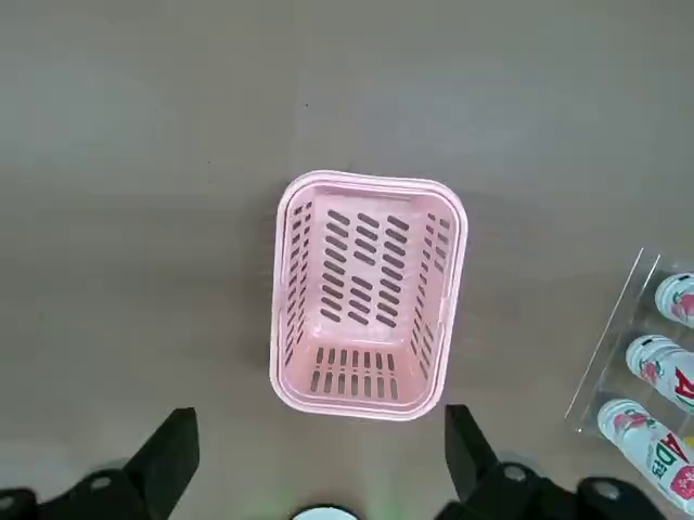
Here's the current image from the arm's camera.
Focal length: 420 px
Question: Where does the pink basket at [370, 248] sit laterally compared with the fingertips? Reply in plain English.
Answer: 3.7 centimeters to the right, more or less.

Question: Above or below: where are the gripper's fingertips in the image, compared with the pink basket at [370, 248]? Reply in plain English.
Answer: In the image, the gripper's fingertips are below the pink basket at [370, 248].

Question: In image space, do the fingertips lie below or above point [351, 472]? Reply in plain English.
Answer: In the picture, the fingertips are above point [351, 472].

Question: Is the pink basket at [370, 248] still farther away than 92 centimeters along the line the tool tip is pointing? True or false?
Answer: False.

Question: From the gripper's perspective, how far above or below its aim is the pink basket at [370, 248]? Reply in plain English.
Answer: Offset is 2.2 centimeters up.

